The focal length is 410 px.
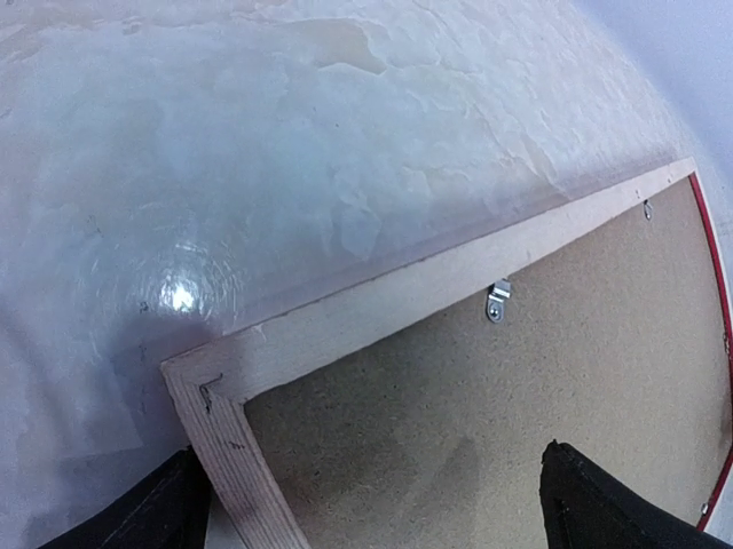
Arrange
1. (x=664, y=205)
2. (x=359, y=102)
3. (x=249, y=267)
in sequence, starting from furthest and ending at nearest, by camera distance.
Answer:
1. (x=664, y=205)
2. (x=359, y=102)
3. (x=249, y=267)

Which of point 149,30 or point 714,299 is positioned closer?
point 149,30

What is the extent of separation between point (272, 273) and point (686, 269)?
1.041 feet

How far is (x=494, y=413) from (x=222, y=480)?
9.9 cm

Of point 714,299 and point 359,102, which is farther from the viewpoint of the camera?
point 714,299

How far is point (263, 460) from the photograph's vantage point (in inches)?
3.65

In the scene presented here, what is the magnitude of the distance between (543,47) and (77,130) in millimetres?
257

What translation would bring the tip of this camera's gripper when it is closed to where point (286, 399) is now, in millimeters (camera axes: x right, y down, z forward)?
(-24, -16, 13)

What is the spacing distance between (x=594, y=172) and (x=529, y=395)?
0.146 m

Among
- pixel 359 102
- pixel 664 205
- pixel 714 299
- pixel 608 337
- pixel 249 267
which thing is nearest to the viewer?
pixel 249 267

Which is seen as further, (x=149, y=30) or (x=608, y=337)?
(x=608, y=337)

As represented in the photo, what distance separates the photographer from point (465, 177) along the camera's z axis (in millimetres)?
159

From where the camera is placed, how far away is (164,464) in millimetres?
82

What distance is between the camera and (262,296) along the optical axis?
11.4 cm

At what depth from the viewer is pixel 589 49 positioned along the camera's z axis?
0.254 metres

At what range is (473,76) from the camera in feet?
0.572

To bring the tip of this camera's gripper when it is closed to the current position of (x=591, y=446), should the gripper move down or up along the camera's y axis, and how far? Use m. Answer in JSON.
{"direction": "down", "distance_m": 0.033}

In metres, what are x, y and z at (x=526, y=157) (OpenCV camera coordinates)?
(0.077, -0.057, 0.181)

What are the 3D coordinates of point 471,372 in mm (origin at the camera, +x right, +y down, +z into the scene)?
(37, 34, 138)

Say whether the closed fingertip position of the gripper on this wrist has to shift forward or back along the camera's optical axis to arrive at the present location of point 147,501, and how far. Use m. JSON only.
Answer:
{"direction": "back", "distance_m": 0.028}

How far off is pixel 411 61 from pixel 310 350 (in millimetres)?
128

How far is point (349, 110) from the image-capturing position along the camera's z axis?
13.9 cm

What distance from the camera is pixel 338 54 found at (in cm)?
14.1

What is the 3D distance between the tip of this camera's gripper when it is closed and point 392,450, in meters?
0.026

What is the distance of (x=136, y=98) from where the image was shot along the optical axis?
0.104m

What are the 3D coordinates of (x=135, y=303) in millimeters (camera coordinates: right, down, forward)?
(-63, 8, 97)

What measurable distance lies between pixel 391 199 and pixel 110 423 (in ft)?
0.374
